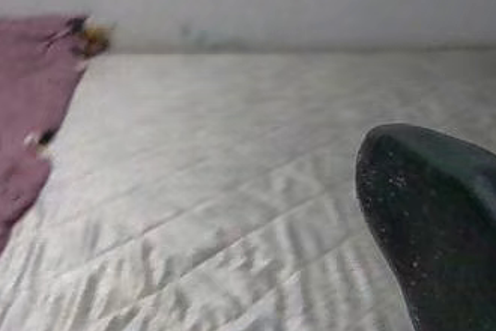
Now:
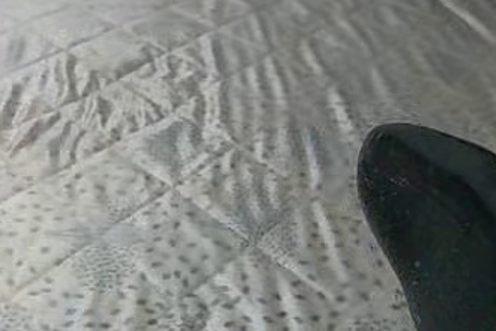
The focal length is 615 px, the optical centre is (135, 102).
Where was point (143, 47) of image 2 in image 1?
[216, 232]
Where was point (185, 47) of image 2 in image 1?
[259, 232]
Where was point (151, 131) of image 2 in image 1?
[231, 330]
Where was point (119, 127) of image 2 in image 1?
[198, 324]
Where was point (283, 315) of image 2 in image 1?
out of view
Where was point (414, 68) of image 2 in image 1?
out of view
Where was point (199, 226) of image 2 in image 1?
out of view
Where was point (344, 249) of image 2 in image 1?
out of view
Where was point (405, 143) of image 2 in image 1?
on the gripper
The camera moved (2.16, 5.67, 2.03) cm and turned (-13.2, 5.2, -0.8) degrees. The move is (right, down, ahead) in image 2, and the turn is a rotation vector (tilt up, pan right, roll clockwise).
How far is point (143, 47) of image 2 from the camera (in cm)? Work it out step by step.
In image 1: (216, 232)
Lens distortion: small
Without the rotation = (216, 232) rotated by (13.2, -5.2, 0.8) degrees = (158, 89)
Disparity in y = 89 − 47 = 42 px
Pixels from centre = 89 − 102 = -13 px
Depth = (focal length × move down − pixels from centre × move ahead) / disparity = (615 × 5.67 − (-13) × 2.03) / 42 = (3487.05 − (-26.39)) / 42 = 3513.44 / 42 = 83.7 cm
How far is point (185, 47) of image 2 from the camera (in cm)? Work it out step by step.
In image 1: (259, 232)
Lens distortion: small
Without the rotation = (259, 232) rotated by (13.2, -5.2, 0.8) degrees = (199, 89)
Disparity in y = 89 − 47 = 42 px
Pixels from centre = 89 − 102 = -13 px
Depth = (focal length × move down − pixels from centre × move ahead) / disparity = (615 × 5.67 − (-13) × 2.03) / 42 = (3487.05 − (-26.39)) / 42 = 3513.44 / 42 = 83.7 cm
